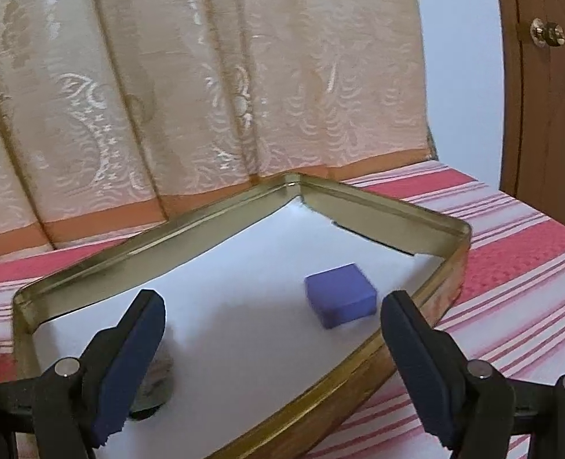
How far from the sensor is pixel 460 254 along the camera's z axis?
0.208 metres

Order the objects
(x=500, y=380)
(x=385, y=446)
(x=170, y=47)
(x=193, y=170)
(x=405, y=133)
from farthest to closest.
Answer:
(x=405, y=133) → (x=193, y=170) → (x=170, y=47) → (x=385, y=446) → (x=500, y=380)

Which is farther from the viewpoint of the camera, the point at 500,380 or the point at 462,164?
the point at 462,164

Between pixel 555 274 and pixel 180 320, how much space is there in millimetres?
302

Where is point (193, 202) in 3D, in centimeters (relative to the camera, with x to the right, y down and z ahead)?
(-10.5, -3.1, 41.0)

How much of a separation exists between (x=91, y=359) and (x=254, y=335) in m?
0.163

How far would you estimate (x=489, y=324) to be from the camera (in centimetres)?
20.9

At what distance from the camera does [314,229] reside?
0.335m

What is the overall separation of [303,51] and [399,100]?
0.147 meters

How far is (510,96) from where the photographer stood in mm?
549

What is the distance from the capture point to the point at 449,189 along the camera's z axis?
394mm

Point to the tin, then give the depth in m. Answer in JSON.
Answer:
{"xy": [383, 207], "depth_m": 0.287}

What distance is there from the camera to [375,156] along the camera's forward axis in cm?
45.5

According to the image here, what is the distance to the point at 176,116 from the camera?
1.178 ft

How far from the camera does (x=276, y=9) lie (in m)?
0.311

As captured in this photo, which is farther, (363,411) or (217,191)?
(217,191)

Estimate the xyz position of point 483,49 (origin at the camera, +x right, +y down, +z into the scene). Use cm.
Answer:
(35.6, -30.5, 49.3)

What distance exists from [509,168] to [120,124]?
70.7cm
